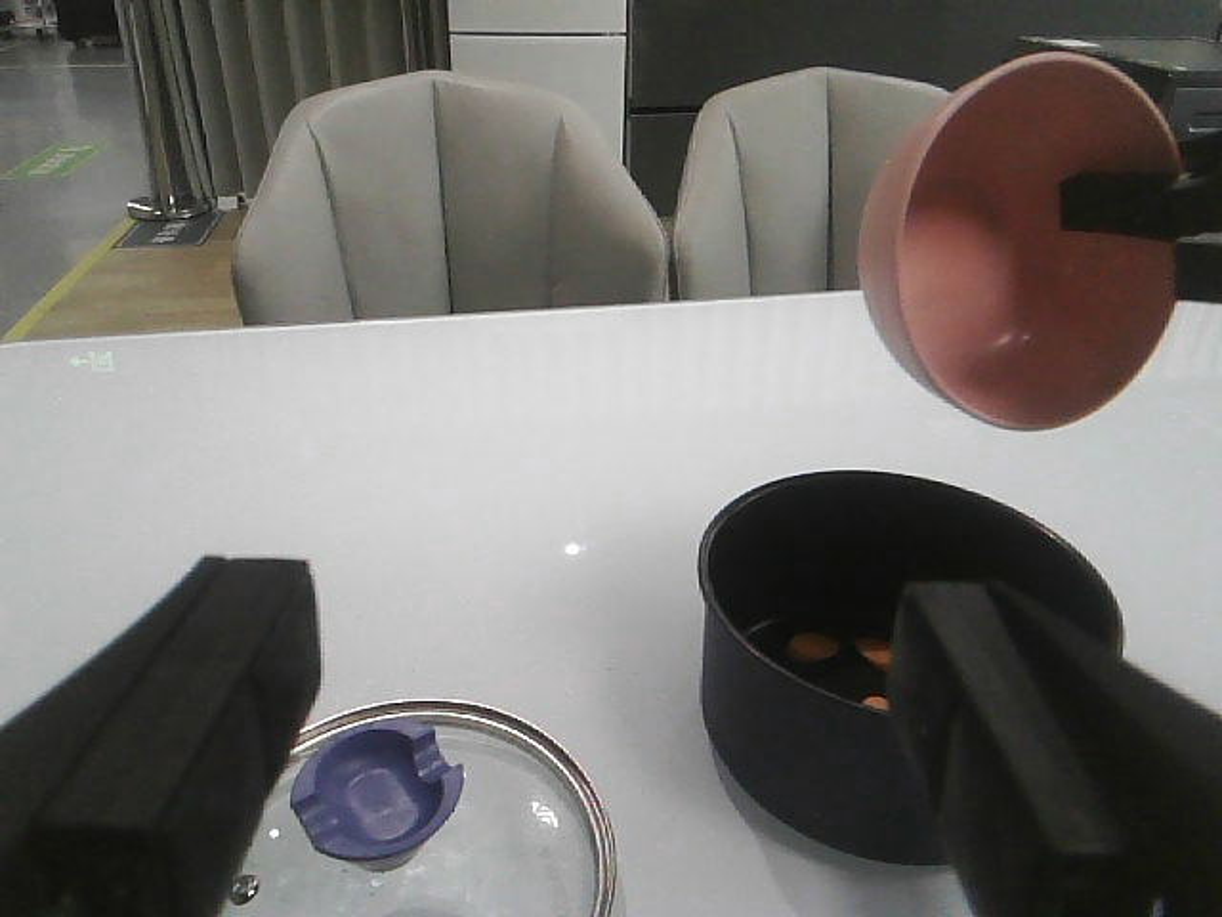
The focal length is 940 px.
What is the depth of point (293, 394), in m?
0.74
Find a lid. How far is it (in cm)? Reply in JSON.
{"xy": [464, 830], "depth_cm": 39.2}
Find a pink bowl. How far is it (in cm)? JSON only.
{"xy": [1020, 316], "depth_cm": 39.6}
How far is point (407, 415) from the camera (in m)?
0.71
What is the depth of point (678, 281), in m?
1.10
